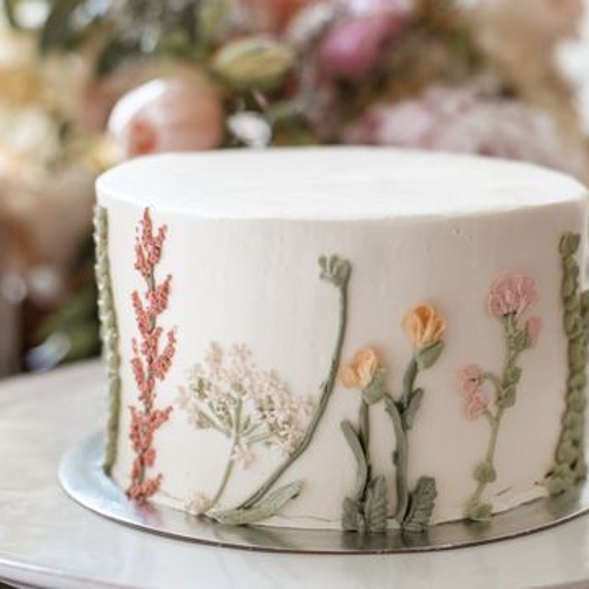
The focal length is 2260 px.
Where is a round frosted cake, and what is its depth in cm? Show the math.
Location: (342, 336)
Edge pixels: (102, 326), (588, 346)
Span in the image = √((588 − 102)² + (346 − 326)²) = 486 px
Real span ≈ 15.2 cm
Distance from the camera = focal length × real span ÷ span in the image = 2260 × 15.2 ÷ 486 = 70.7 cm
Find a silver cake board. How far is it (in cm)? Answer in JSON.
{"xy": [334, 542], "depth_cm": 69.7}
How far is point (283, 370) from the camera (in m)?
0.70
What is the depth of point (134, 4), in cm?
97.4
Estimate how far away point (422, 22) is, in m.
0.96
